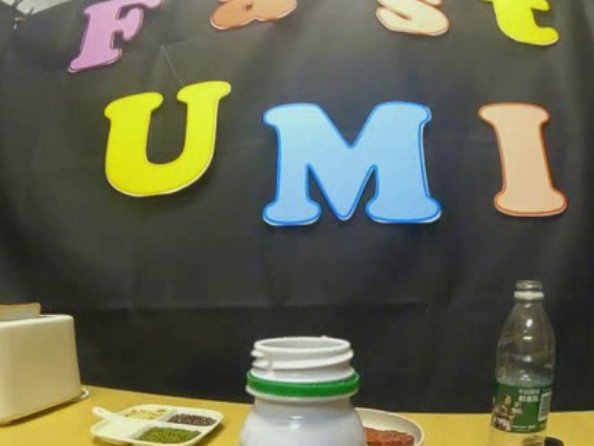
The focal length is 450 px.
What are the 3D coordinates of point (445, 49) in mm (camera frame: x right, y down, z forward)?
(332, -488, 952)

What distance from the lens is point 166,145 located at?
3.251 feet

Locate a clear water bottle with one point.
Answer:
(521,381)

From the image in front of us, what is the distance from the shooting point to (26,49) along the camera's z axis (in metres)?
1.151

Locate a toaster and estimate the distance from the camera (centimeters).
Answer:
(14,365), 56.5 centimeters

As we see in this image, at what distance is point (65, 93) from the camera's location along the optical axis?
3.569ft

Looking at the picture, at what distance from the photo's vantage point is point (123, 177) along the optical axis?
0.990 meters

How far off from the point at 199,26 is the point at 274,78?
30.8 cm

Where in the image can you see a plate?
(392, 441)

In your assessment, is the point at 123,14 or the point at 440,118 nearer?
the point at 440,118

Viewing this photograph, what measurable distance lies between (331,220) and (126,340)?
52.4cm

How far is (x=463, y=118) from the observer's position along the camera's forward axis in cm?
90.4

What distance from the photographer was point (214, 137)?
976 millimetres

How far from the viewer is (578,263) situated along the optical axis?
79.2cm

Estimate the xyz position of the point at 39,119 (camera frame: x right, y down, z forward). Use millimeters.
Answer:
(-694, -372, 1079)

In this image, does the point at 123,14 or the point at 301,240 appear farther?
the point at 123,14

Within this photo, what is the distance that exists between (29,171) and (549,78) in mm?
1295

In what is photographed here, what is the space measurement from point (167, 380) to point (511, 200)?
32.74 inches

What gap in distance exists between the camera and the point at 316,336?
33.11 inches
